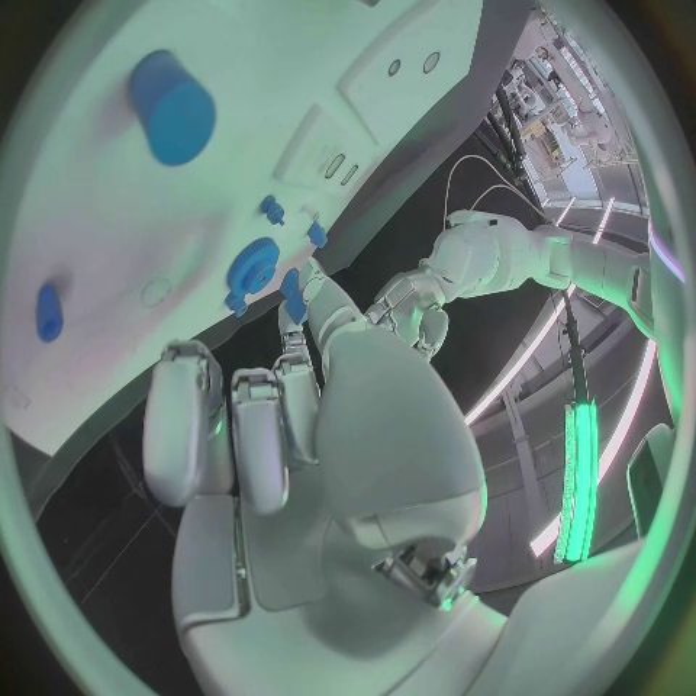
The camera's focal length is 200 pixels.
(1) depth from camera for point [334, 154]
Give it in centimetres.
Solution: 13.8
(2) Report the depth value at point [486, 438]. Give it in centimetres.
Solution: 243.4
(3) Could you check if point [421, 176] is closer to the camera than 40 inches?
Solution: Yes
